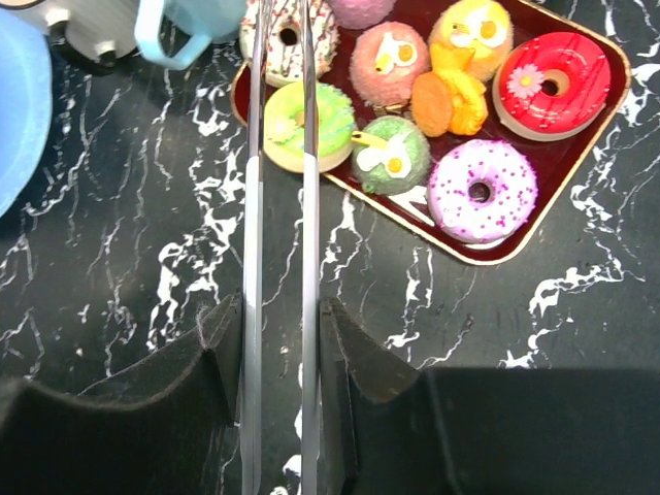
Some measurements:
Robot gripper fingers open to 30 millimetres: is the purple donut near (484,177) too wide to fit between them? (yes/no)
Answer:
Yes
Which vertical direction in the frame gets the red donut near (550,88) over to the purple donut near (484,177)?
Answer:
Down
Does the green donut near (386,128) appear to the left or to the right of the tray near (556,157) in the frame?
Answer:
Left
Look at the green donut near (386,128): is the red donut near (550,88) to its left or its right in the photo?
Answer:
Right
